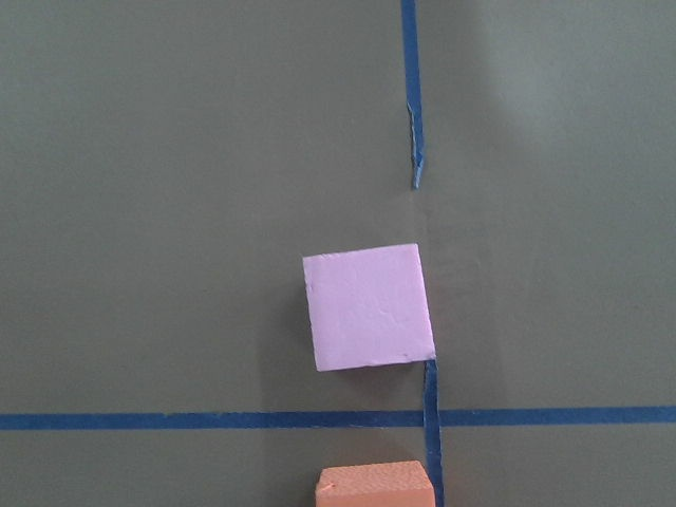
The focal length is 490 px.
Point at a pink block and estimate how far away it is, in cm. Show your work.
Location: (370, 316)
Edge pixels: (309, 315), (425, 300)
Size in the image = √((425 − 309)² + (315 − 300)²) = 117 px
Real size ≈ 6.6 cm
Distance from the camera = focal length × real size ÷ size in the image = 490 × 6.6 ÷ 117 = 27.6 cm
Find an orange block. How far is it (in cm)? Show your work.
Location: (381, 481)
Edge pixels: (317, 483), (430, 483)
Size in the image = 430 − 317 = 113 px
Real size ≈ 6.8 cm
Distance from the camera = focal length × real size ÷ size in the image = 490 × 6.8 ÷ 113 = 29.5 cm
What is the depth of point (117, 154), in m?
0.359
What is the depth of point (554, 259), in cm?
33.4
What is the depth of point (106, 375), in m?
0.334
